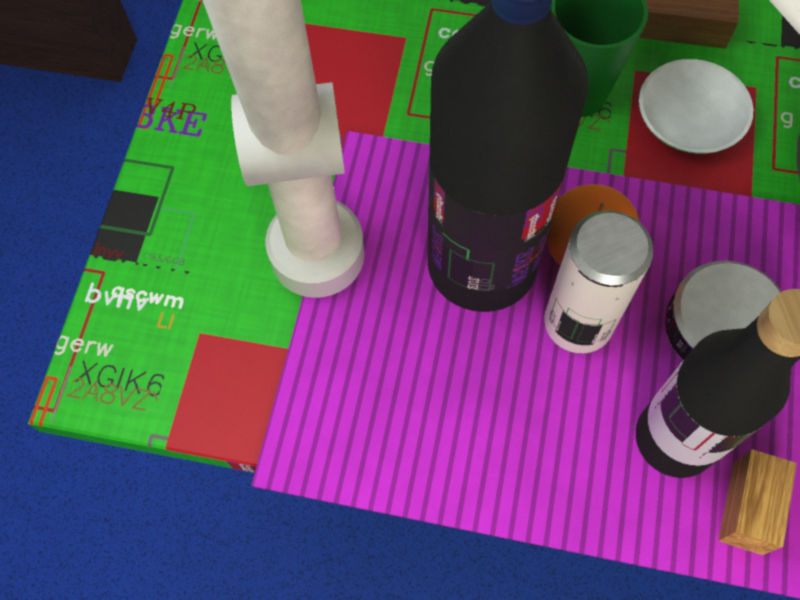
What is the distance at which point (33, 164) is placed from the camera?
1803 millimetres

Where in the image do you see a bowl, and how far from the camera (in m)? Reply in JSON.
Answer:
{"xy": [696, 106], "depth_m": 0.769}

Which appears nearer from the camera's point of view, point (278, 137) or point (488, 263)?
point (278, 137)

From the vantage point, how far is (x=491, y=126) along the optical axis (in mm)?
480

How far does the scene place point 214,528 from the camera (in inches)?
59.47

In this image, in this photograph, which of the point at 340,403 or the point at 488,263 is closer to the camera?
the point at 488,263

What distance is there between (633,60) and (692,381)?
0.375 m

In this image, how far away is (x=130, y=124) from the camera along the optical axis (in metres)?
1.837

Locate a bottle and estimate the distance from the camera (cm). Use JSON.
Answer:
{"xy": [722, 391], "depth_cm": 50.6}

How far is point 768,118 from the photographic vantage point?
2.519 feet

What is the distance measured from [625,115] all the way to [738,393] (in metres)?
0.344

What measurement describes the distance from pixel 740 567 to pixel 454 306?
0.275 meters

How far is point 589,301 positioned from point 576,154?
0.677 feet

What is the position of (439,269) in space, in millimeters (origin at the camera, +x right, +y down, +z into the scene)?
(29, -23, 670)

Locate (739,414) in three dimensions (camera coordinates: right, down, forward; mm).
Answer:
(193, 65, 511)

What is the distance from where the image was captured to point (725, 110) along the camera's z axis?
2.509ft

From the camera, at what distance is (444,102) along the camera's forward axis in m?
0.492

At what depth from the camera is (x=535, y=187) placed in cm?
53.3

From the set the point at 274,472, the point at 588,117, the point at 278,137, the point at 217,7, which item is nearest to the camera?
the point at 217,7
